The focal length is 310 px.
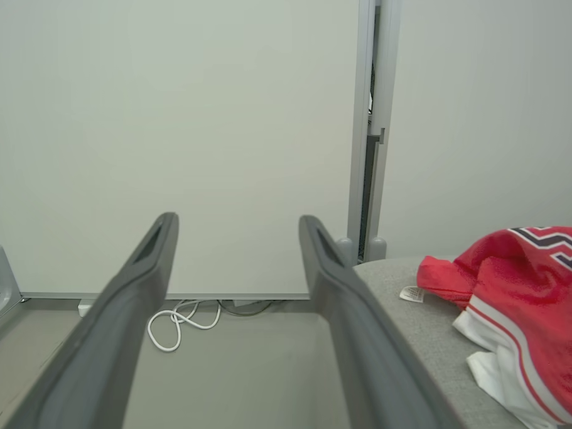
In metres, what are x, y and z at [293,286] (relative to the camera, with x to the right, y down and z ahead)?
(0.016, 0.193, 0.842)

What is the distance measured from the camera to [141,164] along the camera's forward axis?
2.262 feet

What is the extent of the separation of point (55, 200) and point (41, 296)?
34.3 cm

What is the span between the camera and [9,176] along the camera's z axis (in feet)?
2.23

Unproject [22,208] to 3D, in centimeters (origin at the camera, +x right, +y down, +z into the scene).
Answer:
(-70.0, -1.4, 71.6)

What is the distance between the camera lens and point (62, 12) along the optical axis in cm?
55.6

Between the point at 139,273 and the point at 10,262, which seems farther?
the point at 10,262

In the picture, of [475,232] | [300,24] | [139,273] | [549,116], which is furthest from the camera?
[475,232]

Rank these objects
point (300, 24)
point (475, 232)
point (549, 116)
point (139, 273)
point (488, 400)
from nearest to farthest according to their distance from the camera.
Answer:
point (139, 273)
point (488, 400)
point (300, 24)
point (549, 116)
point (475, 232)

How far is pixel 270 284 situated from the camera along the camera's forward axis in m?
0.84

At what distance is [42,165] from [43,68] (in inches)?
9.12

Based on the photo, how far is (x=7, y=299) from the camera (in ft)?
2.54

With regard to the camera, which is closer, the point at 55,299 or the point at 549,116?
the point at 549,116

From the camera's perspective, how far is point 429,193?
75.3 cm

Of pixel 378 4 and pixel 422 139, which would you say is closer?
pixel 378 4

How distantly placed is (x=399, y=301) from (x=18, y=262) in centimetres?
98.8

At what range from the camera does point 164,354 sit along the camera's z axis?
0.74m

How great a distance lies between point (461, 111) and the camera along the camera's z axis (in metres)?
0.68

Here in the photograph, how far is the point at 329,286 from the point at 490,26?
2.497 ft

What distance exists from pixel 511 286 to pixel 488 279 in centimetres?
2.0

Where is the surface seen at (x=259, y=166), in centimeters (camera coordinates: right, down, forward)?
(-6.3, -11.2, 70.8)

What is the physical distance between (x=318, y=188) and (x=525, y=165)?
45.4 cm

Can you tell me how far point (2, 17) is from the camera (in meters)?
0.55
